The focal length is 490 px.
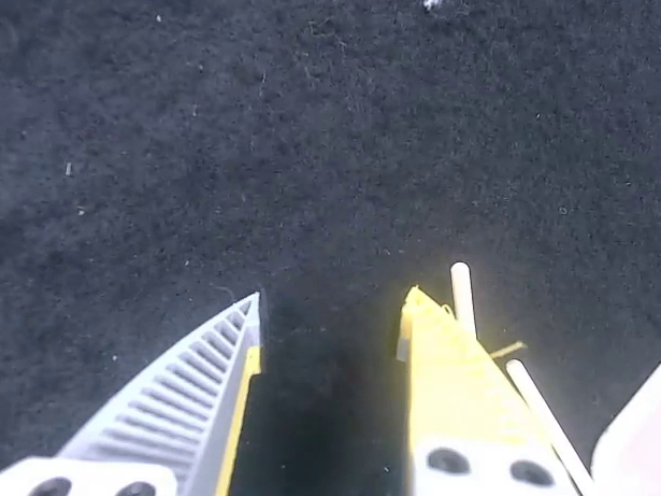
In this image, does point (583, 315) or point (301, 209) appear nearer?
point (301, 209)

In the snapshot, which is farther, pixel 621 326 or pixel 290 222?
pixel 621 326

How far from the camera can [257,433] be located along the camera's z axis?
14.0 centimetres

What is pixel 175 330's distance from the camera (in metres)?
0.13

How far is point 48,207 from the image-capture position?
12.4 cm

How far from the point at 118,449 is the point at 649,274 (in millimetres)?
192

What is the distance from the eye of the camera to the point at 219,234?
13.8 centimetres

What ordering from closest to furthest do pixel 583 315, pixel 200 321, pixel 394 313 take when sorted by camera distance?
pixel 200 321
pixel 394 313
pixel 583 315

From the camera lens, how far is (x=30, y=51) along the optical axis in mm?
123

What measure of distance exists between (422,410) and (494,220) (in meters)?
0.10

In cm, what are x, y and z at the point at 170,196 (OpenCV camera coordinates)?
(-4.4, -1.4, 13.3)

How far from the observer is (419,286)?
15.9cm

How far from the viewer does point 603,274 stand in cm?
18.3

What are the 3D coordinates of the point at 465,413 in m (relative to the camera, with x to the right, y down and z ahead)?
(0.024, 0.029, 0.088)

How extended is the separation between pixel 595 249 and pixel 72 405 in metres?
0.18

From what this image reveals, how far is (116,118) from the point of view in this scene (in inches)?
5.09

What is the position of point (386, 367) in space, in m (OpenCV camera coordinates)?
(0.018, 0.037, 0.155)

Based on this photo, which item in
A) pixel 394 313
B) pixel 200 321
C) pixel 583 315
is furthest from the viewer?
pixel 583 315

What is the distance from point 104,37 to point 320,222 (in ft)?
0.26

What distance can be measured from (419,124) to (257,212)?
2.44 inches

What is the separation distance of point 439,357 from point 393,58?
10.0cm

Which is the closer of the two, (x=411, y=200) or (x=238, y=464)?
(x=238, y=464)

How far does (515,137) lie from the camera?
0.569 ft
